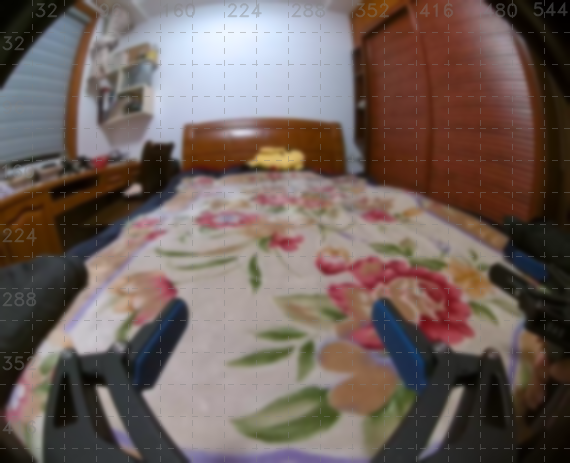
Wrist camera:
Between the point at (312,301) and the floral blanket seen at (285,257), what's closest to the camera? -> point at (312,301)
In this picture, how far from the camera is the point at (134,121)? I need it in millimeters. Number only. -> 1562
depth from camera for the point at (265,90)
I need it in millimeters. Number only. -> 1666
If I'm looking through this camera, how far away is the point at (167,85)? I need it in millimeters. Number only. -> 1496
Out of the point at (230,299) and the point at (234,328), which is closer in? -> point at (234,328)
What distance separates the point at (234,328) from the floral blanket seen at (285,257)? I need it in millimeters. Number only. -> 210
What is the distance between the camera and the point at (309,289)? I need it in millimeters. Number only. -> 346
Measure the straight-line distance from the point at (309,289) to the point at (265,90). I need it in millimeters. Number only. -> 1966
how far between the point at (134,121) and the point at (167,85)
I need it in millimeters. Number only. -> 479
